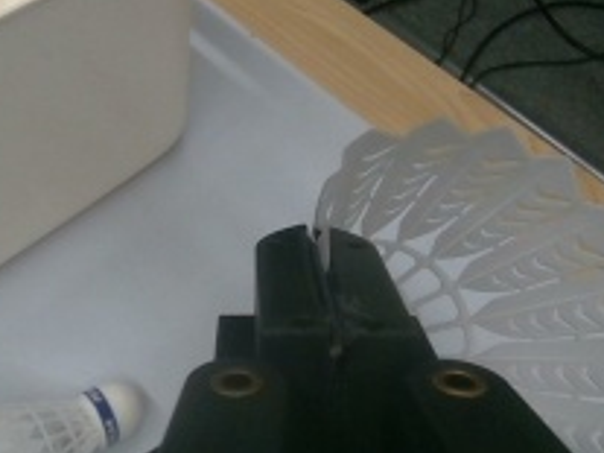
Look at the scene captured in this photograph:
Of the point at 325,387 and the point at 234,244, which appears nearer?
the point at 325,387

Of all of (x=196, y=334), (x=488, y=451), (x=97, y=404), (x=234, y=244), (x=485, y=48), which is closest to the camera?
(x=488, y=451)

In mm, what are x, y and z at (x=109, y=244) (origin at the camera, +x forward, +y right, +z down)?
(328, -102, 9)

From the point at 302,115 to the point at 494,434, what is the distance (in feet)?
1.129

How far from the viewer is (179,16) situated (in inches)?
11.08

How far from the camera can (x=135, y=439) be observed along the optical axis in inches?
10.90

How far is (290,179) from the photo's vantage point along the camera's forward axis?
1.209ft

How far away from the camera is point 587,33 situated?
151.9cm

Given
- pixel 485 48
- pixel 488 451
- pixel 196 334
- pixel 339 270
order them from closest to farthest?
pixel 488 451 → pixel 339 270 → pixel 196 334 → pixel 485 48

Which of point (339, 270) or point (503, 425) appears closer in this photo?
point (503, 425)

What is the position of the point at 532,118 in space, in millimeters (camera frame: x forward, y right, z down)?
(1349, 468, -219)

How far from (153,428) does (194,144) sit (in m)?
0.167

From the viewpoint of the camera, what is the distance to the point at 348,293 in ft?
0.305

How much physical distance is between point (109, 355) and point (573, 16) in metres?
1.545

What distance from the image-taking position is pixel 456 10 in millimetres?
1508

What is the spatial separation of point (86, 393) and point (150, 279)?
0.075 meters

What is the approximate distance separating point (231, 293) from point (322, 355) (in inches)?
9.64

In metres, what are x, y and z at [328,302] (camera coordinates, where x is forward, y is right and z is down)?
(0.094, 0.004, 0.011)

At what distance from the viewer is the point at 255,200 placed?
356mm

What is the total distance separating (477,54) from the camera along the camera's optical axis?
1434 mm

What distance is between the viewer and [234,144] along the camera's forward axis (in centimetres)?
37.6

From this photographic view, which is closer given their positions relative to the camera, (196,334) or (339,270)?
(339,270)

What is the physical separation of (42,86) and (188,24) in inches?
3.34
